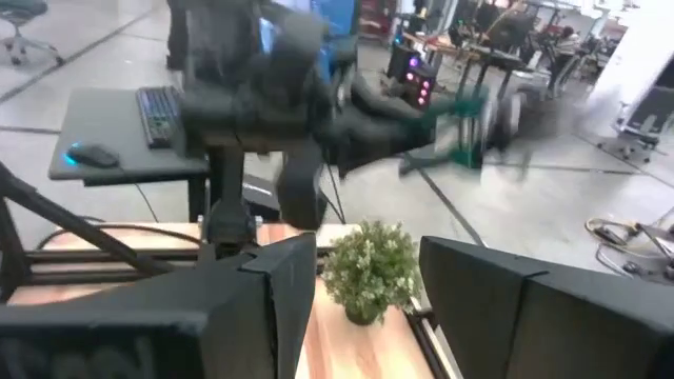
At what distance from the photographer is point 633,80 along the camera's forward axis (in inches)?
197.36

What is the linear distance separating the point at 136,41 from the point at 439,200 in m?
4.614

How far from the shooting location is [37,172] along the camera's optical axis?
7.256ft

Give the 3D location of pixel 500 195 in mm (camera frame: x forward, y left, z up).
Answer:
(3400, -1609, -47)

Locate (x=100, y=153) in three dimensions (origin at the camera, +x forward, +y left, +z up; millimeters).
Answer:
(869, 607, 95)

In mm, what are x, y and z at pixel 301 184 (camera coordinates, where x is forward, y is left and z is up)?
(256, 27, 4)

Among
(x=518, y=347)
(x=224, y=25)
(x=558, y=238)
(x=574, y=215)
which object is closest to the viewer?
(x=518, y=347)

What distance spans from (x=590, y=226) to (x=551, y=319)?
154.57 inches

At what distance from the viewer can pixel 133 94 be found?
1.299 metres

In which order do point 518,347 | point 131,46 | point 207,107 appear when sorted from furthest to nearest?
point 131,46 > point 207,107 > point 518,347

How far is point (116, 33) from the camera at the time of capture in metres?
4.784

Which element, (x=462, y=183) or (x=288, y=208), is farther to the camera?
(x=462, y=183)

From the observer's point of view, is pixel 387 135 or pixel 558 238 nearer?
pixel 387 135

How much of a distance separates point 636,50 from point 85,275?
672.8cm

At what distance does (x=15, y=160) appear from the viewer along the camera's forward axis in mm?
2262

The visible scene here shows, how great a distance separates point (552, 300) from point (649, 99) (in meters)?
6.779

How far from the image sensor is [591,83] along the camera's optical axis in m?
5.448

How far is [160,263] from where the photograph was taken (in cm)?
69.0

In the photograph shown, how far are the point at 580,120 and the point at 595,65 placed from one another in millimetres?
846

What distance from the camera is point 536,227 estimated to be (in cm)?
299.0

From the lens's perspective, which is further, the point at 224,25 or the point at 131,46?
the point at 131,46

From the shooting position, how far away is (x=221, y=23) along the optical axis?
26.3 cm

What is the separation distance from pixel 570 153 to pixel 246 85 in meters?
5.671
